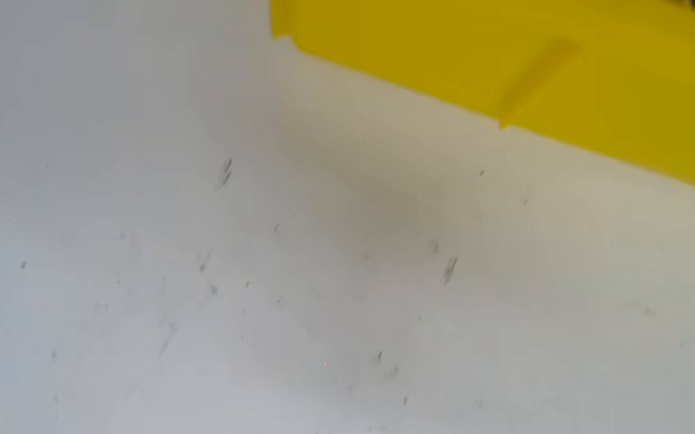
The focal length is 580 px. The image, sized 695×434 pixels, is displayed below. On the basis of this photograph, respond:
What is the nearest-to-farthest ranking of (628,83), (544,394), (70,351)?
(628,83), (70,351), (544,394)

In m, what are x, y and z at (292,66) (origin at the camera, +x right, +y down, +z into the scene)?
(-0.024, -0.060, 0.246)

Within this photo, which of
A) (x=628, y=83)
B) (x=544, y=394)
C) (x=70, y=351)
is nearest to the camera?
(x=628, y=83)

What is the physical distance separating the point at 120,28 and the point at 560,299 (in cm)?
21.0

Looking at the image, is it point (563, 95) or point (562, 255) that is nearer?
point (563, 95)

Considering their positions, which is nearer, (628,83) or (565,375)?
(628,83)

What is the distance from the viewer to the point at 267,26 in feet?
0.816

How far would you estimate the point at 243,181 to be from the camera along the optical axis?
234mm

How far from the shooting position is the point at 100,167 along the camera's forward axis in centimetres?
22.6

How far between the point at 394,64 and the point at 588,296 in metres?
0.121

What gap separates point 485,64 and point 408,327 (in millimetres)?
98

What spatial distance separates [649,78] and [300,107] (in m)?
0.128

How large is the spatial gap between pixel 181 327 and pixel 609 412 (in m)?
0.174

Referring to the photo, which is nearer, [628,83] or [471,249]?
[628,83]

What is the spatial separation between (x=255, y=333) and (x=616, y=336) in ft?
0.489

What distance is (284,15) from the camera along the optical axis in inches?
8.46

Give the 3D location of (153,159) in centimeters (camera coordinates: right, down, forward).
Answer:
(-7.8, -2.1, 23.0)

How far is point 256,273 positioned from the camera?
0.227 m

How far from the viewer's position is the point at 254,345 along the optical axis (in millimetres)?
222

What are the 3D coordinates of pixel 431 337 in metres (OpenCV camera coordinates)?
(0.033, 0.045, 0.233)

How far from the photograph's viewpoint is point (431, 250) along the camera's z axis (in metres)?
0.240

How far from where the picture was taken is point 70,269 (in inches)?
8.54

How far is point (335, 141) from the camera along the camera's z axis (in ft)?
0.796
